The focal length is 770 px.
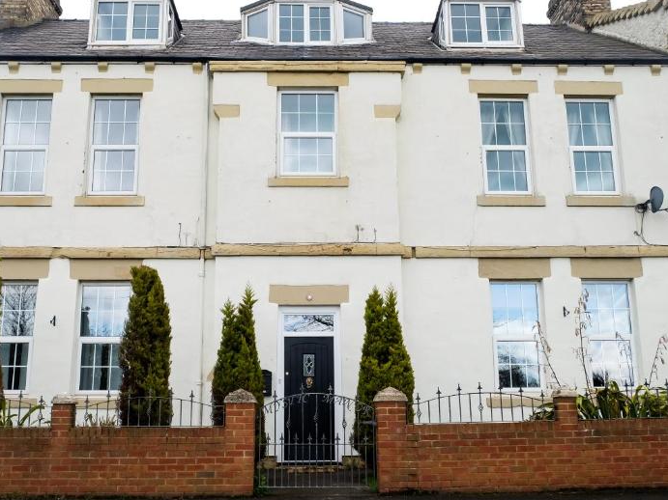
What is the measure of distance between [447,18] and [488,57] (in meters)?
1.45

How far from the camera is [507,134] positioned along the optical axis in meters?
13.5

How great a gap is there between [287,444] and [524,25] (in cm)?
1136

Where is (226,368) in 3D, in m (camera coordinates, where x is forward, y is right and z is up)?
(10.65, -1.48, -1.63)

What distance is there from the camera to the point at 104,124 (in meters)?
13.2

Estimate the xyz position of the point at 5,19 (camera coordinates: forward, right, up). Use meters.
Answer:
(15.68, -6.81, 4.77)

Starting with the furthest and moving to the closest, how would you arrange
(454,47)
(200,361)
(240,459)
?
(454,47), (200,361), (240,459)

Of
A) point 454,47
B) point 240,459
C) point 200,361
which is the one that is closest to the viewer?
point 240,459

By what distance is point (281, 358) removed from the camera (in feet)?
39.9

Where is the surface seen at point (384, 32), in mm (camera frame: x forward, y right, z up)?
(16020, 1055, 4579)

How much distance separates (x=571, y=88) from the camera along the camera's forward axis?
44.4ft

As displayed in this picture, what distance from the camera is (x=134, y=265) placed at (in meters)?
11.8

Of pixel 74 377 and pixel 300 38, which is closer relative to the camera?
pixel 74 377

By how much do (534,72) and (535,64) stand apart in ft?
0.51

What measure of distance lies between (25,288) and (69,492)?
454 cm

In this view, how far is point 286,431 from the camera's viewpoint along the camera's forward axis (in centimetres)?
1190

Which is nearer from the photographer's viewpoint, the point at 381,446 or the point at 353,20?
the point at 381,446

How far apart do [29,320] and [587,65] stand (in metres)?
10.5

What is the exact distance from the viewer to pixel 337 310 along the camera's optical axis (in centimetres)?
1235

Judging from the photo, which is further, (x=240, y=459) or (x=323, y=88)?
(x=323, y=88)

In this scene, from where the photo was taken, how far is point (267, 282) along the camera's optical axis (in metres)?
12.3

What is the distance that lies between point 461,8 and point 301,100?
153 inches

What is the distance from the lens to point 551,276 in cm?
1285
